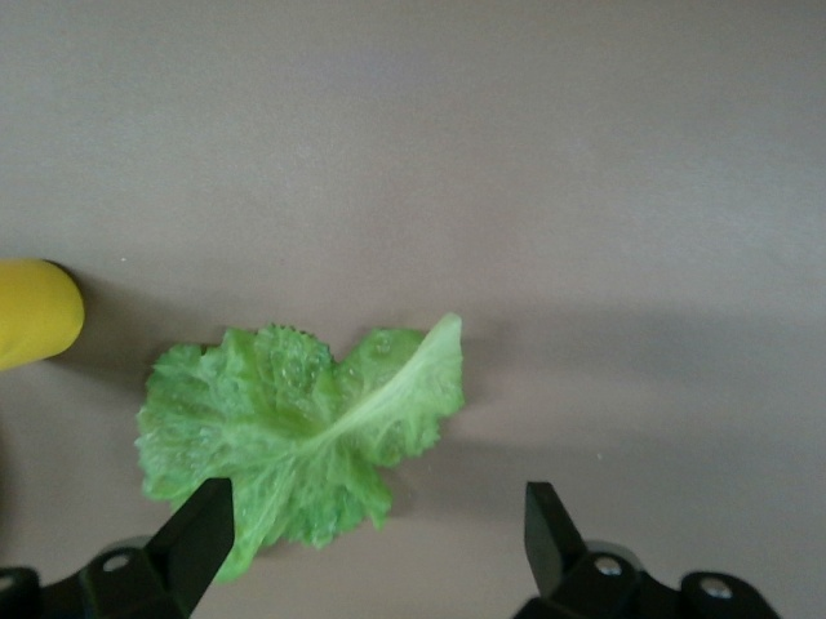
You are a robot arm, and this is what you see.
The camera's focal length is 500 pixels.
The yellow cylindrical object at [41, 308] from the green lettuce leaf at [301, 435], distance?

12.0 centimeters

